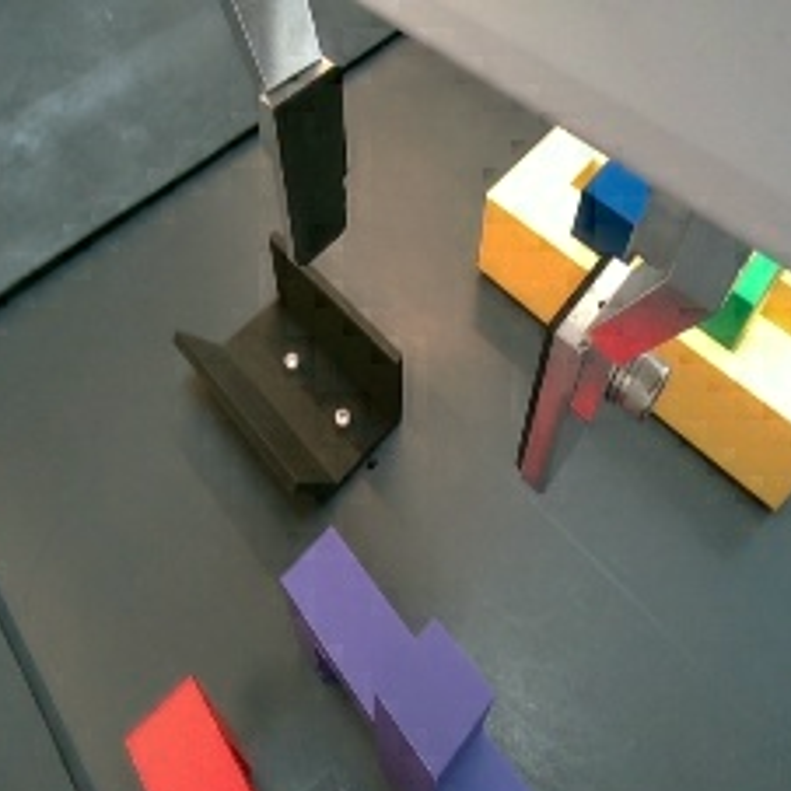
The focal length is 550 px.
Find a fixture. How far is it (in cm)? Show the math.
Pixel: (295, 390)
Endpoints: (248, 323), (369, 449)
Span in the image = sqrt((369 - 248)^2 + (449 - 323)^2) = 175 px
Real span: about 11.7 cm
Depth = focal length * real span / span in the image = 550 * 11.7 / 175 = 36.8 cm
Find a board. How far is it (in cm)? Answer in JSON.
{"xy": [743, 407], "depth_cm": 30.6}
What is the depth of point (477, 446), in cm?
35.1
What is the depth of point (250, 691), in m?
0.286
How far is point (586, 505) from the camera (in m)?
0.332
